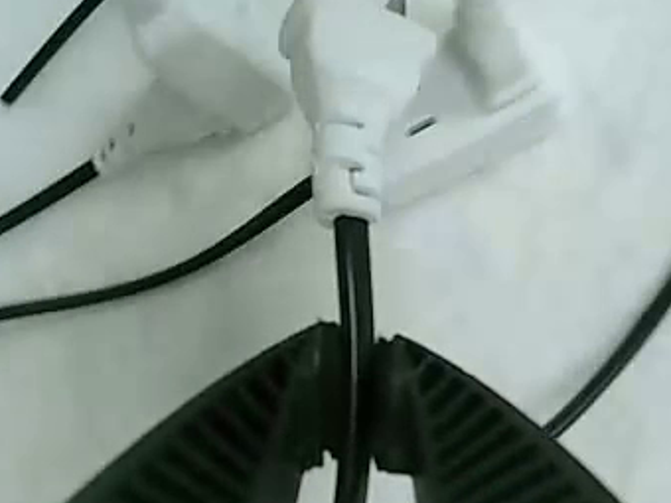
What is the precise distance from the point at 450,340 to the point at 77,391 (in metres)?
0.103

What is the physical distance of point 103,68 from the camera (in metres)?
0.269

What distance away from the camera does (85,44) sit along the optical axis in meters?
0.273

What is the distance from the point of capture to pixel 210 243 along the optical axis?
0.241 meters

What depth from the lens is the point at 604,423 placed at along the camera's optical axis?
7.85 inches

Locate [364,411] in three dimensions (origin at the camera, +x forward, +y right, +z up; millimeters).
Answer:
(134, 4, -24)

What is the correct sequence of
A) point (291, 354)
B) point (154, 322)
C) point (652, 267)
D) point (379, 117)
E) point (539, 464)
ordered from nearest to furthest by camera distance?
point (539, 464), point (291, 354), point (379, 117), point (652, 267), point (154, 322)

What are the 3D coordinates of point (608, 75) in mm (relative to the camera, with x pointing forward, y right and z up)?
(217, 67, 43)

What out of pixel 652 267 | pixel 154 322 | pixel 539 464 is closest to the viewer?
pixel 539 464

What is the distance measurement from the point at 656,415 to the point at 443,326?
5.2 centimetres

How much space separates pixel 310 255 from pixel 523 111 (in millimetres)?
67

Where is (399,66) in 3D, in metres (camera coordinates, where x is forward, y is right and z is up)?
(0.156, 0.011, 0.032)

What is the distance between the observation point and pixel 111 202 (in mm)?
256

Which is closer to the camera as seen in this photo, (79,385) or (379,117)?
(379,117)

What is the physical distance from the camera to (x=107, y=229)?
0.255m

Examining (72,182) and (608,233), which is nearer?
(608,233)

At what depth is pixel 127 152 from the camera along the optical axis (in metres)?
0.249

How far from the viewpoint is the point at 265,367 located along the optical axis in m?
0.123

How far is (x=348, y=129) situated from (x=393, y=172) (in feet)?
0.208

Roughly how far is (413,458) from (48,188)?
174 mm

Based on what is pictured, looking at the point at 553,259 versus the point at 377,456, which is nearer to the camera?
the point at 377,456

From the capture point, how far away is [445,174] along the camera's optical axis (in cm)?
21.4

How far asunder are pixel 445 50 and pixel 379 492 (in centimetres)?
10.5
